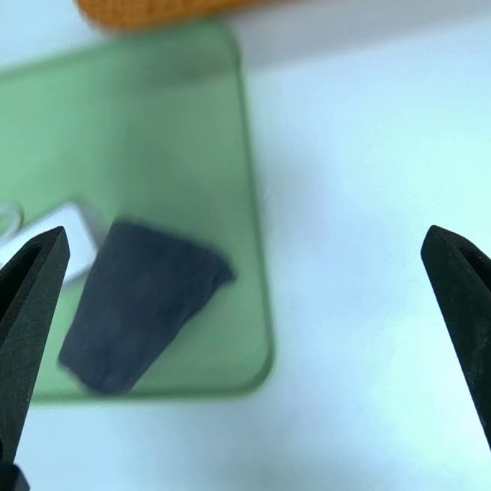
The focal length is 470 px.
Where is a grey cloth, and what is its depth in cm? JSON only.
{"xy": [157, 277], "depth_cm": 29.4}
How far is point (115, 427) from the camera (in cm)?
36.2
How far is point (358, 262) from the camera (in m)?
0.310
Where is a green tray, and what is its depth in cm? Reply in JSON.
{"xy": [105, 128], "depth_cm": 35.5}
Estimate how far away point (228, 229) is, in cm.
33.1
